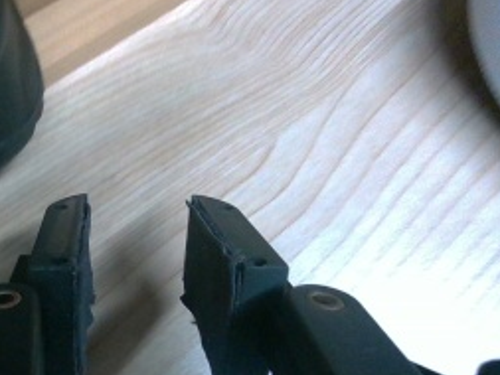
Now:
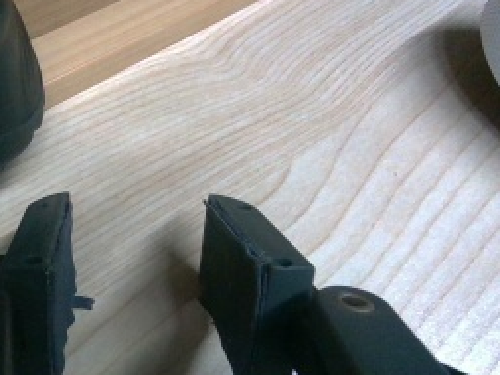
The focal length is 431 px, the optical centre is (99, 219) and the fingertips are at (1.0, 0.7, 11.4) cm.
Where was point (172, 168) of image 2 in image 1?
[165, 147]
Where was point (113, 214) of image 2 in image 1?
[111, 193]
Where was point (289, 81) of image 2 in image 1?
[280, 51]
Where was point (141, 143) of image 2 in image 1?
[135, 121]
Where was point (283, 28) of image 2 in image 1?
out of view
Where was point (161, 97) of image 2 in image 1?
[154, 72]
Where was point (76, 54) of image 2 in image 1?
[72, 32]
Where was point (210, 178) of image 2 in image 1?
[200, 156]
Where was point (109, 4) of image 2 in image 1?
out of view
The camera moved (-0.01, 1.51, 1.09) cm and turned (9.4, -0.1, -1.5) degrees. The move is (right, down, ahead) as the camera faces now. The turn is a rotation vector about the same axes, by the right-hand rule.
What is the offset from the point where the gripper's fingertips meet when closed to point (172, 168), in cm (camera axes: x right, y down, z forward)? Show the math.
Match in image 1: (165, 147)
Lens distortion: small
With the camera's turn undone = (165, 147) rotated by (-9.4, 0.1, 1.5) degrees = (166, 220)
Parallax in y = 220 - 168 = 52 px
Pixels from centre = 220 - 219 = 1 px
Depth = (focal length * move down - pixels from centre * move ahead) / parallax = (431 * 1.51 - 1 * 1.09) / 52 = (650.81 - 1.09) / 52 = 649.72 / 52 = 12.5 cm
Right of the camera = (x - centre x) * depth / focal length = (172 - 99) * 12.5 / 431 = 2.1 cm
Down from the camera = (y - centre y) * depth / focal length = (168 - 219) * 12.5 / 431 = -1.5 cm
Offset = (right, down, depth) - fingertips = (2.1, -1.5, 12.5) - (1.0, 0.7, 11.4) = (1.1, -2.2, 1.1) cm
Between the fingers? no
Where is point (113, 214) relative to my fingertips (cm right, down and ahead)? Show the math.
Match in image 1: (111, 193)
Lens distortion: small
With the camera's turn undone = (111, 193) rotated by (-9.4, 0.1, 1.5) degrees = (112, 264)
Parallax in y = 264 - 214 = 50 px
Pixels from centre = 264 - 219 = 45 px
Depth = (focal length * move down - pixels from centre * move ahead) / parallax = (431 * 1.51 - 45 * 1.09) / 50 = (650.81 - 49.05) / 50 = 601.76 / 50 = 12.0 cm
Right of the camera = (x - centre x) * depth / focal length = (113 - 99) * 12.0 / 431 = 0.4 cm
Down from the camera = (y - centre y) * depth / focal length = (214 - 219) * 12.0 / 431 = -0.1 cm
Offset = (right, down, depth) - fingertips = (0.4, -0.1, 12.0) - (1.0, 0.7, 11.4) = (-0.6, -0.8, 0.6) cm
Between the fingers? maybe
